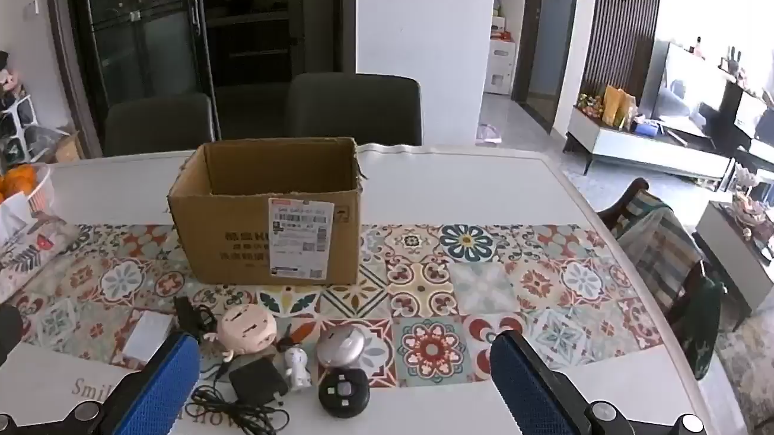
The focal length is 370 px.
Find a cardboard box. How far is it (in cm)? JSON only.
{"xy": [235, 225], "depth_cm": 43.0}
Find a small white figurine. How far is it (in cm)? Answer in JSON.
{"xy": [295, 359], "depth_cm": 38.5}
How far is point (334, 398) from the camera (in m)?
0.350
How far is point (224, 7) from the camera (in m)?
2.847
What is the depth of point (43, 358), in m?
0.375
